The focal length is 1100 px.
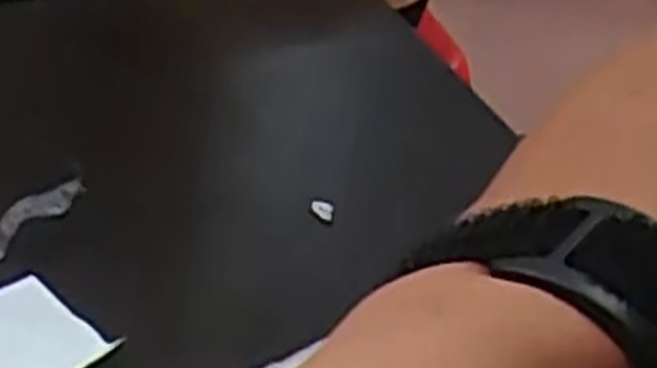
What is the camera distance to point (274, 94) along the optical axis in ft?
1.394

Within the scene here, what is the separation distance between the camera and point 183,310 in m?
0.461

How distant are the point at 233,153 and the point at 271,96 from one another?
0.030 metres

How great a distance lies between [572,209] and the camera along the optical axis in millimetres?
201

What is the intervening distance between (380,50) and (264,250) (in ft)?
0.324

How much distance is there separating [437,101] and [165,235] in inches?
4.92

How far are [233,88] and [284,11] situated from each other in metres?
0.050

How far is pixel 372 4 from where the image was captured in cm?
46.0

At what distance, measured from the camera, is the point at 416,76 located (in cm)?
40.9

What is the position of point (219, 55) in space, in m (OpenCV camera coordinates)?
(-0.043, -0.051, 0.436)

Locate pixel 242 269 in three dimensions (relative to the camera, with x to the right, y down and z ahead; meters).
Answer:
(-0.036, 0.035, 0.455)

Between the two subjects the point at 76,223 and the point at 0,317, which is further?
the point at 76,223

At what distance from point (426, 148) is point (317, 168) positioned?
0.044 m

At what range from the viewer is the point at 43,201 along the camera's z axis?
0.312 m

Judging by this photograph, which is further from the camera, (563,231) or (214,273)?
(214,273)

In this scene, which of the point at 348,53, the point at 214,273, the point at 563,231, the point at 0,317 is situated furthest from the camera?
the point at 214,273

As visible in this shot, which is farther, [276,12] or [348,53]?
[276,12]

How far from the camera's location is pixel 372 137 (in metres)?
0.423

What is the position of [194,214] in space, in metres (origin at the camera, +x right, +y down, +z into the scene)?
(-0.055, 0.013, 0.448)

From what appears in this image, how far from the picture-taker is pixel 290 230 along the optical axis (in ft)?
1.460

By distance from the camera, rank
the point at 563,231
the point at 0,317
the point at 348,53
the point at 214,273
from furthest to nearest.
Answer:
1. the point at 214,273
2. the point at 348,53
3. the point at 0,317
4. the point at 563,231

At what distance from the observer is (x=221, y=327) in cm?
46.2

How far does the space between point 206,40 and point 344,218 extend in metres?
0.091
